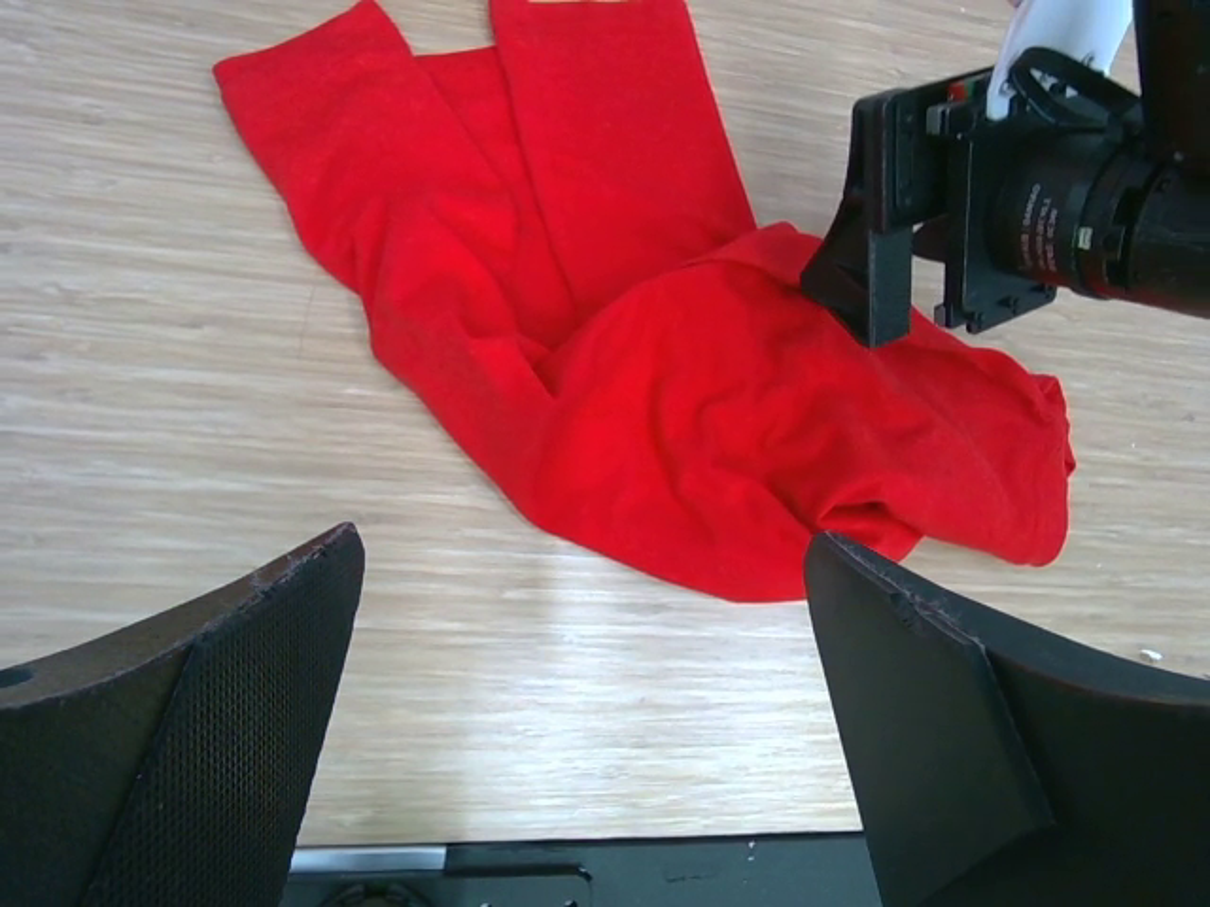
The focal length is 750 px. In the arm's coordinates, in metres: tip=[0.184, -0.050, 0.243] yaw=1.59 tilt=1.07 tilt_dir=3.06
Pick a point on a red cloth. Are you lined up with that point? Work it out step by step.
Red cloth: at (526, 203)
Spot straight below the gripper: (508, 574)
Gap right in the image ≈ 0.006 m
Gap up in the image ≈ 0.201 m
Image right, in the arm's axes = (cos(yaw), sin(yaw)) = (cos(1.59), sin(1.59)) = (-0.019, 1.000)
Image up, in the arm's axes = (-sin(yaw), cos(yaw)) = (-1.000, -0.019)
Move = gap right * image right + gap up * image up = 0.006 * (-0.019, 1.000) + 0.201 * (-1.000, -0.019) = (-0.201, 0.002) m
Goal = tip + move = (0.184, -0.050) + (-0.201, 0.002) = (-0.017, -0.048) m
Distance to move = sqrt((-0.201)^2 + 0.002^2) = 0.201 m
Lined up (within 0.02 m)? 0.201 >= 0.02, so no
